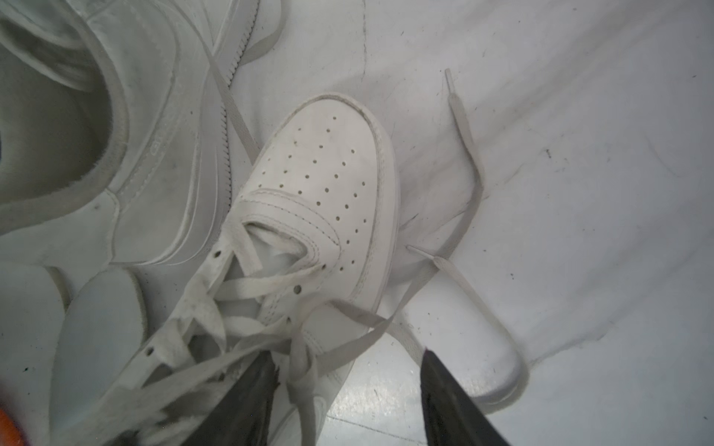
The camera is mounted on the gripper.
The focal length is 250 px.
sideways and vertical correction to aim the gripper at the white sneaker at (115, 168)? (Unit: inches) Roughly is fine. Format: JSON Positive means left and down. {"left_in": 4, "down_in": -2}
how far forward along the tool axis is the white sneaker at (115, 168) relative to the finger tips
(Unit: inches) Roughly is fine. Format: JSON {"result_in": 2}
